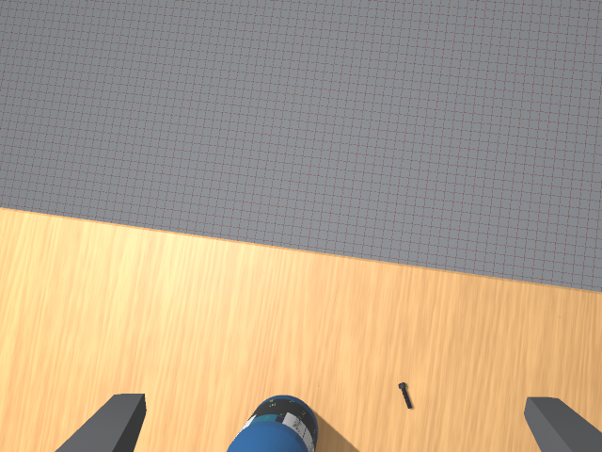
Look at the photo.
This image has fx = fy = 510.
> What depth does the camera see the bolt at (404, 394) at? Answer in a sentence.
In camera coordinates, the bolt at (404, 394) has a depth of 42.5 cm.
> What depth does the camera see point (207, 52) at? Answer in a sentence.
In camera coordinates, point (207, 52) has a depth of 148.1 cm.
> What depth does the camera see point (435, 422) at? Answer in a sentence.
In camera coordinates, point (435, 422) has a depth of 42.5 cm.
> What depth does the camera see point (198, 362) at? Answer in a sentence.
In camera coordinates, point (198, 362) has a depth of 45.0 cm.
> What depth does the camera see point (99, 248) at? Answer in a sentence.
In camera coordinates, point (99, 248) has a depth of 46.9 cm.
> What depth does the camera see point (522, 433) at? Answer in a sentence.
In camera coordinates, point (522, 433) has a depth of 41.7 cm.
